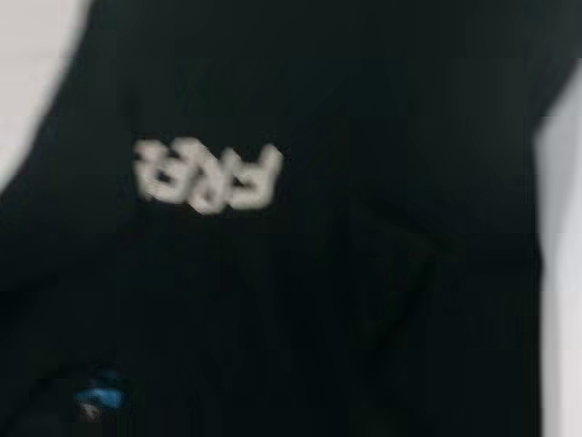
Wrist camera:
Find the distance between point 285,276 and the camera.
Answer: 35.2 cm
need distance point 91,138 to point 212,330
Answer: 28.0 cm
How far is it from point 125,50 over to point 285,276?
Answer: 37.7 cm
Please give distance of point 85,360 from point 296,132.
Answer: 22.6 cm
Is point 125,50 nearer to the camera than point 212,330, or the other way round?
Answer: point 212,330
